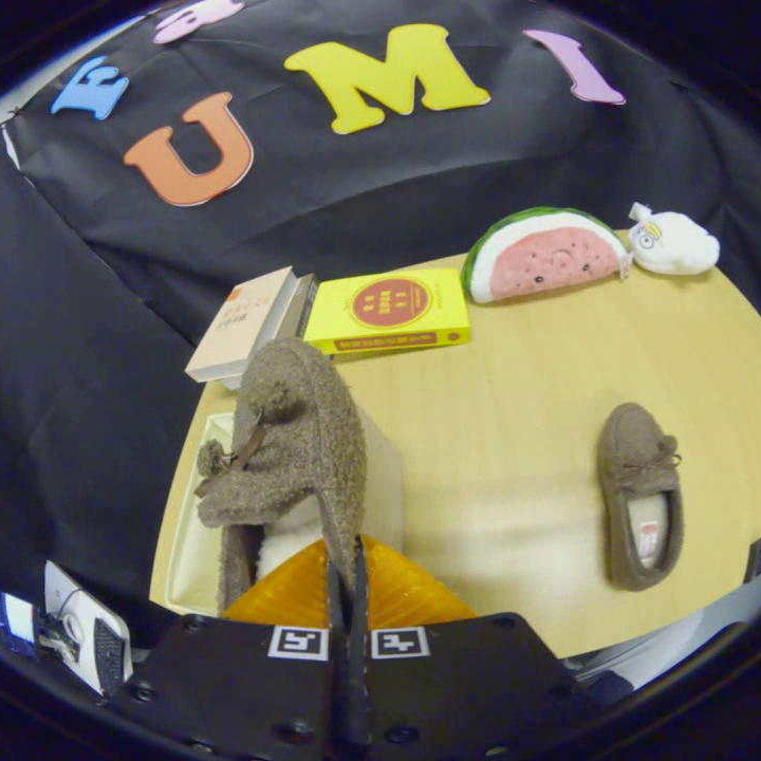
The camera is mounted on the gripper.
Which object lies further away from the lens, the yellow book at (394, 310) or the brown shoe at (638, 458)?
The yellow book

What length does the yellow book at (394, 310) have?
Around 10.4 in

